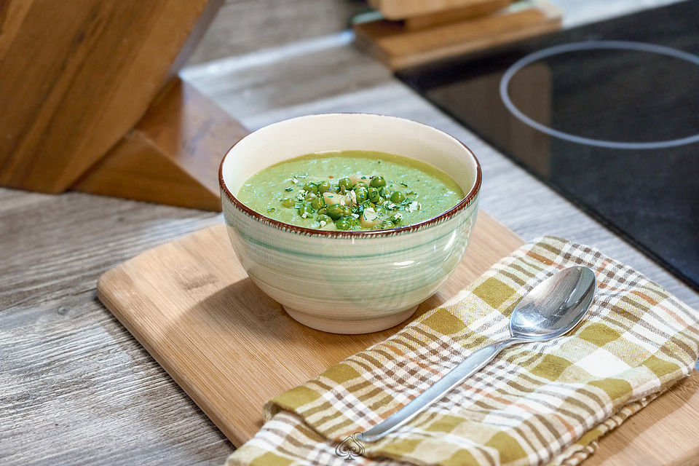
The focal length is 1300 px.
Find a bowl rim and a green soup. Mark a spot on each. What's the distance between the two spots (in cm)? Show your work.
Bowl rim: pixel (356, 232), depth ≈ 66.1 cm
Green soup: pixel (351, 190), depth ≈ 72.0 cm
Offset in the image plane ≈ 2.3 cm
Depth offset = 72.0 - 66.1 = 5.9 cm
Straight-line distance = sqrt(offset in the image plane^2 + depth offset^2) = sqrt(2.3^2 + 5.9^2) = 6.3 cm
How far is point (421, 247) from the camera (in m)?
0.675
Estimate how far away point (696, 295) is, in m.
0.803
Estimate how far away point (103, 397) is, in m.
0.709
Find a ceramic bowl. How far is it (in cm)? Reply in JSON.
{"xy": [348, 258], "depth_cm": 66.8}
